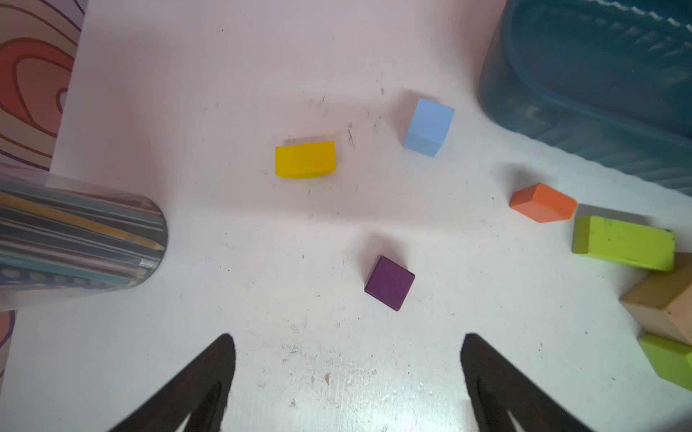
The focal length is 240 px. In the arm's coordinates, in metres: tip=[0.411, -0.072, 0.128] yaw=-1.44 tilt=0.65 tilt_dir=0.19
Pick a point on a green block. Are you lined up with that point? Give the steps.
Green block: at (628, 243)
Spot straight below the gripper: (353, 301)
Gap right in the image ≈ 0.208 m
Gap up in the image ≈ 0.043 m
Image right, in the arm's axes = (cos(yaw), sin(yaw)) = (cos(-1.44), sin(-1.44)) = (0.130, -0.991)
Image up, in the arm's axes = (-sin(yaw), cos(yaw)) = (0.991, 0.130)
Move = gap right * image right + gap up * image up = 0.208 * (0.130, -0.991) + 0.043 * (0.991, 0.130) = (0.070, -0.201) m
Goal = tip + move = (0.411, -0.072) + (0.070, -0.201) = (0.481, -0.273) m
Length of the move = sqrt(0.070^2 + (-0.201)^2) = 0.213 m
Lined up (within 0.02 m)? 0.213 >= 0.02, so no
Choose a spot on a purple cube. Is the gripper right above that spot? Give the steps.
Purple cube: at (390, 281)
Spot straight below the gripper: (353, 301)
Gap right in the image ≈ 0.028 m
Gap up in the image ≈ 0.019 m
Image right, in the arm's axes = (cos(yaw), sin(yaw)) = (cos(-1.44), sin(-1.44)) = (0.130, -0.991)
Image up, in the arm's axes = (-sin(yaw), cos(yaw)) = (0.991, 0.130)
Move = gap right * image right + gap up * image up = 0.028 * (0.130, -0.991) + 0.019 * (0.991, 0.130) = (0.022, -0.025) m
Goal = tip + move = (0.411, -0.072) + (0.022, -0.025) = (0.433, -0.097) m
Length of the move = sqrt(0.022^2 + (-0.025)^2) = 0.033 m
Lined up (within 0.02 m)? 0.033 >= 0.02, so no
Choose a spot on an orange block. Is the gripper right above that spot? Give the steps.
Orange block: at (537, 201)
Spot straight below the gripper: (353, 301)
Gap right in the image ≈ 0.138 m
Gap up in the image ≈ 0.072 m
Image right, in the arm's axes = (cos(yaw), sin(yaw)) = (cos(-1.44), sin(-1.44)) = (0.130, -0.991)
Image up, in the arm's axes = (-sin(yaw), cos(yaw)) = (0.991, 0.130)
Move = gap right * image right + gap up * image up = 0.138 * (0.130, -0.991) + 0.072 * (0.991, 0.130) = (0.089, -0.127) m
Goal = tip + move = (0.411, -0.072) + (0.089, -0.127) = (0.500, -0.199) m
Length of the move = sqrt(0.089^2 + (-0.127)^2) = 0.155 m
Lined up (within 0.02 m)? 0.155 >= 0.02, so no
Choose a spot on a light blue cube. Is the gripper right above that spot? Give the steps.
Light blue cube: at (431, 122)
Spot straight below the gripper: (353, 301)
Gap right in the image ≈ 0.063 m
Gap up in the image ≈ 0.133 m
Image right, in the arm's axes = (cos(yaw), sin(yaw)) = (cos(-1.44), sin(-1.44)) = (0.130, -0.991)
Image up, in the arm's axes = (-sin(yaw), cos(yaw)) = (0.991, 0.130)
Move = gap right * image right + gap up * image up = 0.063 * (0.130, -0.991) + 0.133 * (0.991, 0.130) = (0.140, -0.045) m
Goal = tip + move = (0.411, -0.072) + (0.140, -0.045) = (0.551, -0.117) m
Length of the move = sqrt(0.140^2 + (-0.045)^2) = 0.147 m
Lined up (within 0.02 m)? 0.147 >= 0.02, so no
